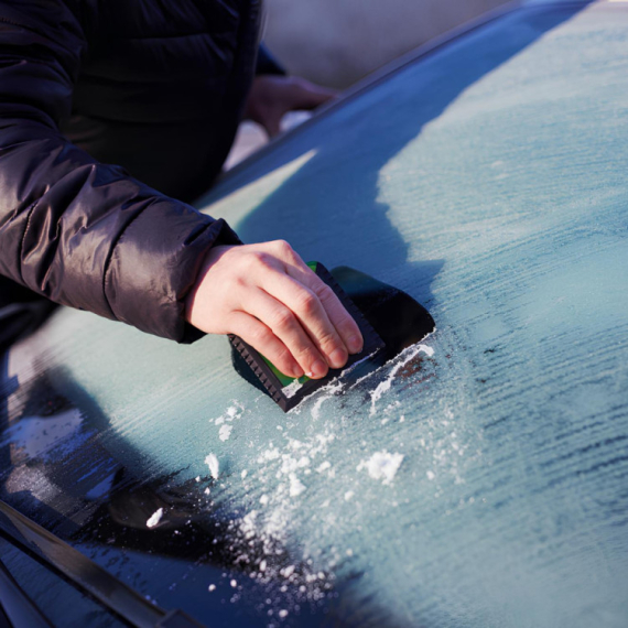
Edge to edge, the ice flake seen at (382, 466) spans 31 mm.
From one end to the other, the scraped ice shaving seen at (396, 370) is roughly 68 mm.
